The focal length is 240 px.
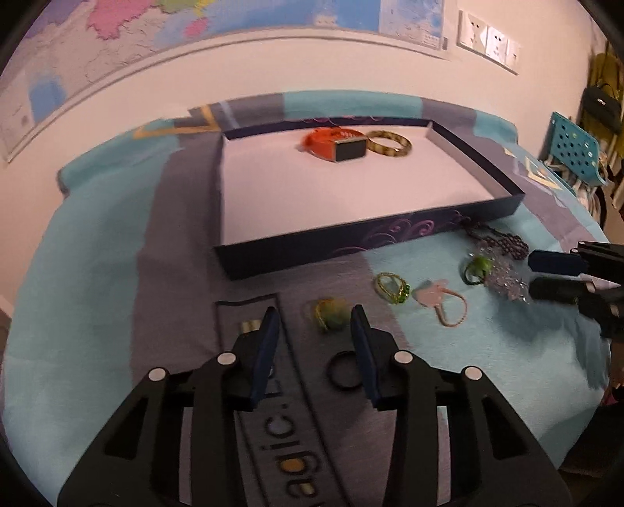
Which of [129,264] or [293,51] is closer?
[129,264]

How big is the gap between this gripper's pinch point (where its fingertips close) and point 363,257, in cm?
5.5

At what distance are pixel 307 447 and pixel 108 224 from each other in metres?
0.266

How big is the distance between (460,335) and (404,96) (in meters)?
0.404

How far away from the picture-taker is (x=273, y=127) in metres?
0.252

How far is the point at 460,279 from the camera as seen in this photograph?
15.1 centimetres

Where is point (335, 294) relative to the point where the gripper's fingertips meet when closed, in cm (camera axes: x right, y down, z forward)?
(1.3, -0.9, 1.3)

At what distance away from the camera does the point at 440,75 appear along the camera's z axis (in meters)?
0.323

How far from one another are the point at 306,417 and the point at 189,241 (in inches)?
5.73

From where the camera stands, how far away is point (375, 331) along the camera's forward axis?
0.096 metres

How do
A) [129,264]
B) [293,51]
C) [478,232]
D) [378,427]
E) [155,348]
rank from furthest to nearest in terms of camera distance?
[293,51] → [478,232] → [129,264] → [155,348] → [378,427]

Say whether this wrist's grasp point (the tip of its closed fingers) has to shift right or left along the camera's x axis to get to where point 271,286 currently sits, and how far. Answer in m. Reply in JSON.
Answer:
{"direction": "left", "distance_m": 0.026}

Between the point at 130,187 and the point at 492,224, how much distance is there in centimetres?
41.5

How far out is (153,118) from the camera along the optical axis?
0.880 ft

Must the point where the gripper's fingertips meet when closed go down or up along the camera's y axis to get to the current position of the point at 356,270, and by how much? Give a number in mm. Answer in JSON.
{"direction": "up", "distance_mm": 23}

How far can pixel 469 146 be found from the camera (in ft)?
0.792

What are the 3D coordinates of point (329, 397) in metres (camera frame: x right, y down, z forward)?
(0.008, 0.073, 0.104)

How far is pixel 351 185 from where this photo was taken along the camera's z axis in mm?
214

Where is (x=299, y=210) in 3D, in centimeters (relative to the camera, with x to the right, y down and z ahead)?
(-1.2, -3.3, 19.0)

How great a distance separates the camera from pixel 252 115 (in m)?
0.307

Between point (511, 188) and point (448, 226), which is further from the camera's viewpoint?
point (511, 188)

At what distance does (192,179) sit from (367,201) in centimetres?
17.7

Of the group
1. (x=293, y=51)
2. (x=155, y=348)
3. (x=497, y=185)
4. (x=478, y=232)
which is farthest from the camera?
(x=293, y=51)

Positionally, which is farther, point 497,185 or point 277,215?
point 497,185

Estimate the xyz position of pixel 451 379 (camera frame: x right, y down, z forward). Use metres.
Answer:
(0.052, 0.048, 0.070)

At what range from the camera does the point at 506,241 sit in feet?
0.563

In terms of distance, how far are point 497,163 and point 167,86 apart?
0.524 m
